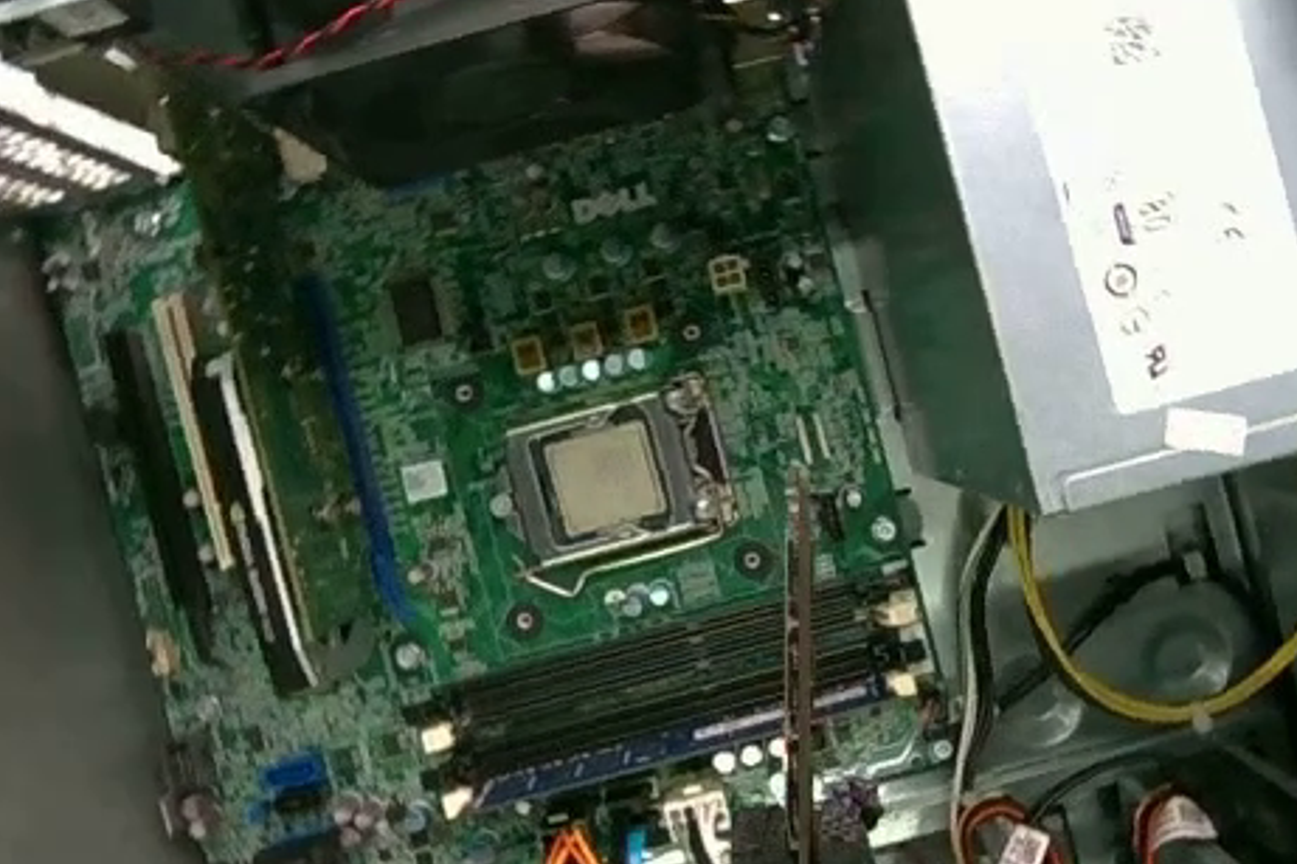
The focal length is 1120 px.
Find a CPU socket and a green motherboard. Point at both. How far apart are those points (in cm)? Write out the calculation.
CPU socket: at (614, 479), depth ≈ 35.1 cm
Green motherboard: at (459, 443), depth ≈ 35.6 cm
Difference across the image ≈ 5.1 cm
Depth difference = 35.6 - 35.1 = 0.5 cm
Straight-line distance = √(difference across the image² + depth difference²) = √(5.1² + 0.5²) = 5.1 cm
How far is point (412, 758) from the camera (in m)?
0.356
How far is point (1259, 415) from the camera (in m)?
0.215
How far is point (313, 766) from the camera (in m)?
0.349
